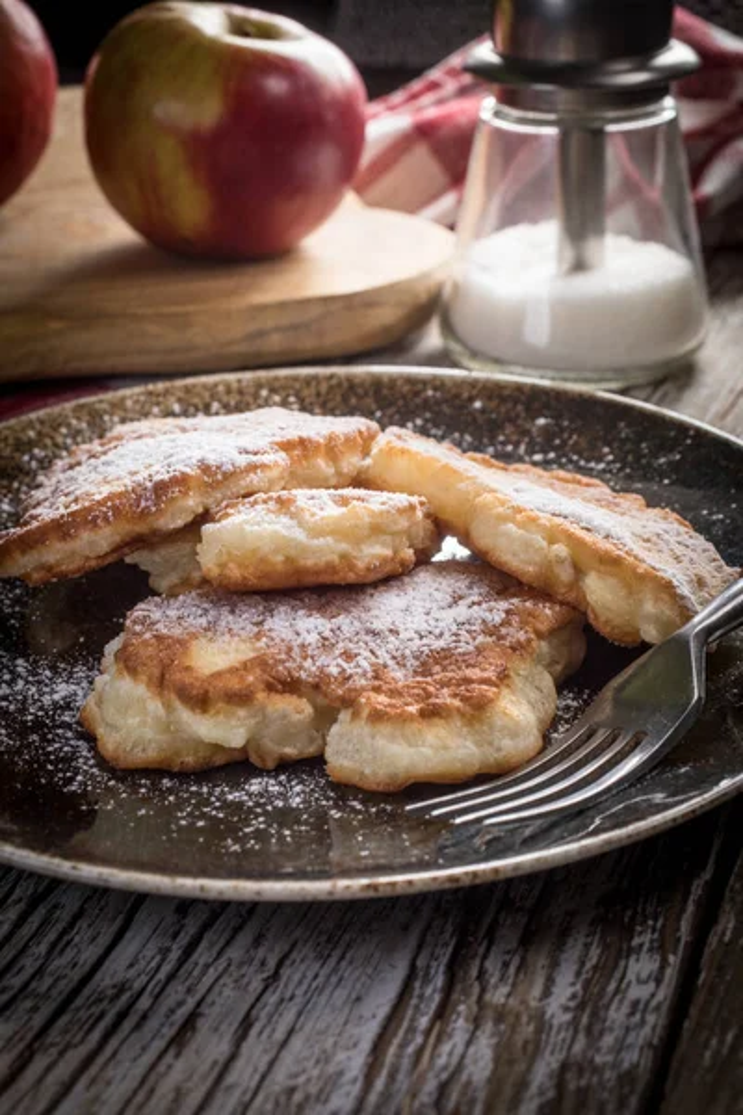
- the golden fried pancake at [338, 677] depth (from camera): 46.1 cm.
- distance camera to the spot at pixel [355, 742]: 45.1 cm.
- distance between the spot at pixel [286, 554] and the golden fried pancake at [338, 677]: 3.8 cm.
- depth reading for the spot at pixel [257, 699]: 45.8 cm.
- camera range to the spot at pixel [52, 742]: 47.4 cm.
